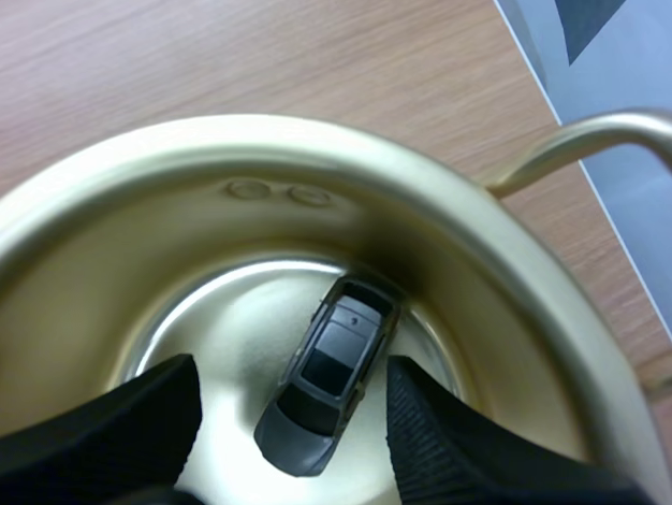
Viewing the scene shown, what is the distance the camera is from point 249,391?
13.8 centimetres

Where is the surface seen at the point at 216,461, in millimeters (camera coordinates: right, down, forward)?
(-40, 70, 138)

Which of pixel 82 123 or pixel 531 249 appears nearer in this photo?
pixel 531 249

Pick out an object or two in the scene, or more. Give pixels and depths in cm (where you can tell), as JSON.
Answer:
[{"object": "thin wire handle", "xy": [596, 134]}, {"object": "small dark grey toy car", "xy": [326, 372], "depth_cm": 11.6}]

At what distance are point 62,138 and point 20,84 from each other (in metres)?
0.023

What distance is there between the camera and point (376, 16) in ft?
0.452

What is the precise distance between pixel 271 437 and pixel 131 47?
0.136m

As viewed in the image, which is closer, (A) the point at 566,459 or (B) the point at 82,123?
(A) the point at 566,459

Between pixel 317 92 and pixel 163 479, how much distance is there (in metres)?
0.122

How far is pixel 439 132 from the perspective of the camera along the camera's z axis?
138mm

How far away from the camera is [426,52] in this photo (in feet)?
0.448

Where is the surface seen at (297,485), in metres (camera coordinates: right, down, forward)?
(-0.013, 0.077, 0.136)

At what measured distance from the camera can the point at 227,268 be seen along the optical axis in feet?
0.447

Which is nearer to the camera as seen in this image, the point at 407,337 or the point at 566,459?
the point at 566,459

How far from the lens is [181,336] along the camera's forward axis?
5.45 inches

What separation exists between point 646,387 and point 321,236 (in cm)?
12.1

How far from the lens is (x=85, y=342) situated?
119 millimetres

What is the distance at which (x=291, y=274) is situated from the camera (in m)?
0.137
